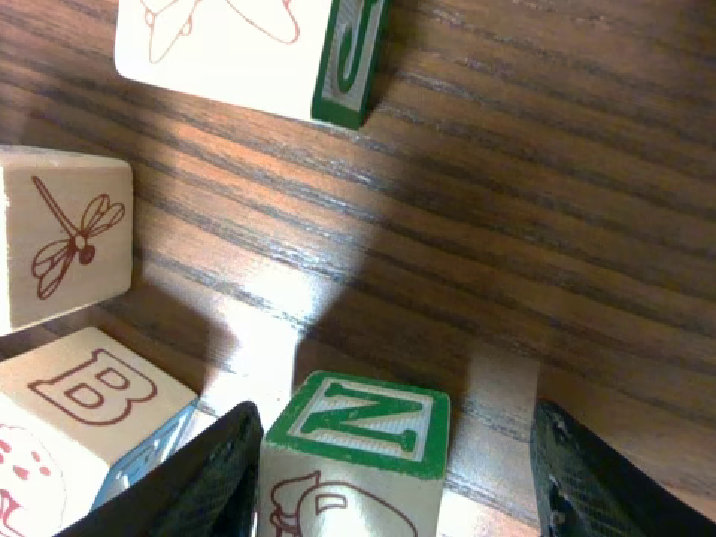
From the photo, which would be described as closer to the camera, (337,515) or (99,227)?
(337,515)

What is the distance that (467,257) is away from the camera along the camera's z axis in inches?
3.69

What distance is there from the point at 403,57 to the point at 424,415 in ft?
0.219

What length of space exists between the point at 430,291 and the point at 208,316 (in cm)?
5.0

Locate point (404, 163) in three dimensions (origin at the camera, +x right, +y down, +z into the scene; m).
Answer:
(0.009, -0.020, 0.093)

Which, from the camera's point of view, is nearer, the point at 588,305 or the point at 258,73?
the point at 258,73

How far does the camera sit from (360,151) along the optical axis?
0.095 meters

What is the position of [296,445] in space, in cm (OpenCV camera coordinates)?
(-1.0, 2.8, 7.7)

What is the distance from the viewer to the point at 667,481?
0.093 metres

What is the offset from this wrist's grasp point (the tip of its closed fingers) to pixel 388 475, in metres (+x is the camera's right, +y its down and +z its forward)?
(-0.001, -0.003, -0.021)

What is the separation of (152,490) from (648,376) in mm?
87

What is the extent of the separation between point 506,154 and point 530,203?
1.0cm

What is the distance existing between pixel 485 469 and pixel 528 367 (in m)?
0.025

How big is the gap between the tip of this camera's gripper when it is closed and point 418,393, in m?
0.012

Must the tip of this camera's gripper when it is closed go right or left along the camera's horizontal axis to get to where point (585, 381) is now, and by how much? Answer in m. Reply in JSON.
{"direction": "right", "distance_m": 0.039}

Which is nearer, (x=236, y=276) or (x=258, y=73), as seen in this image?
(x=258, y=73)

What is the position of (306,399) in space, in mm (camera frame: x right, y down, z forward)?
(-9, 24, 90)

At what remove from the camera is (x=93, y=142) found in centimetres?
10.8

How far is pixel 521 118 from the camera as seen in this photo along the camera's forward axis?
0.283 ft

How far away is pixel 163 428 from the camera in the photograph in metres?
0.102

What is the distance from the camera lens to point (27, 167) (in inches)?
3.29

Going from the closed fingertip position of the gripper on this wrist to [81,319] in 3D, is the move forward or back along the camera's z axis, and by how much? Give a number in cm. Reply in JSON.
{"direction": "forward", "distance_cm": 2.4}

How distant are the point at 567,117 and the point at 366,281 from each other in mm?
49

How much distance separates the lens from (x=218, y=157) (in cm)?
10.2

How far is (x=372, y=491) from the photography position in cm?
7.4
